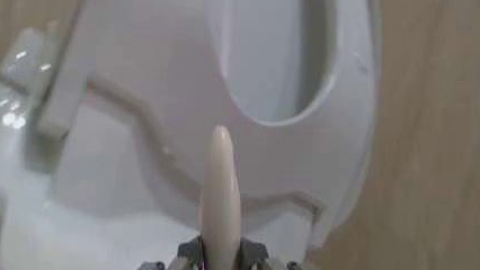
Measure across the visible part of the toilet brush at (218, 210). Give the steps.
Physical size ≈ 2.0 cm
Edges: (201, 210), (241, 210)
Apparent size = 241 − 201 = 40 px
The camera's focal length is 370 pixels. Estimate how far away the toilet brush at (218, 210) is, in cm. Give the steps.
Depth = focal length × physical size / apparent size = 370 × 2.0 / 40 = 18.5 cm
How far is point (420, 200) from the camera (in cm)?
68.6
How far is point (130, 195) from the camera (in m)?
0.354
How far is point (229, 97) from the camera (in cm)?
36.1
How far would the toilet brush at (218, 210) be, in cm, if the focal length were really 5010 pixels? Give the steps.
Depth = focal length × physical size / apparent size = 5010 × 2.0 / 40 = 250.5 cm
